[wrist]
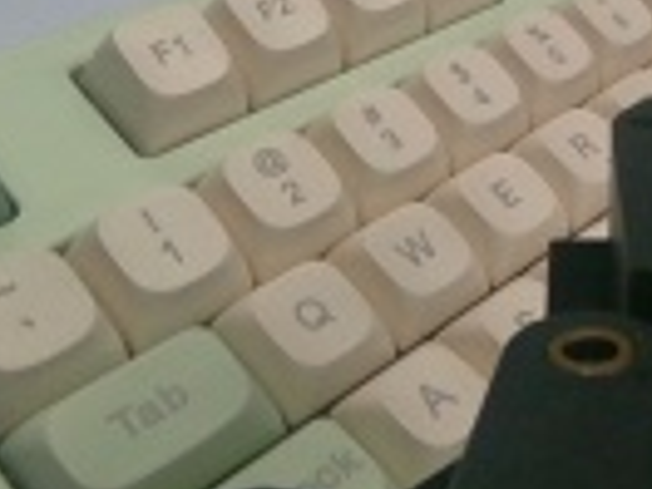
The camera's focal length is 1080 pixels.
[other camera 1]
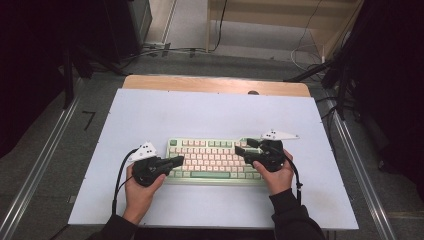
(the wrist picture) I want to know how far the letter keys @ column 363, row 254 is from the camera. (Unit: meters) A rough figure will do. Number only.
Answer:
0.15
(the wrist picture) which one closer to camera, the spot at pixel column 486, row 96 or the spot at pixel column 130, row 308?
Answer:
spot at pixel column 130, row 308
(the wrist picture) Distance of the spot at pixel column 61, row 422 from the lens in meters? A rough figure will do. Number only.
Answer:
0.13
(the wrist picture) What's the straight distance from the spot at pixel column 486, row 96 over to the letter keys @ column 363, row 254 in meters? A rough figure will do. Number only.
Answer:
0.04
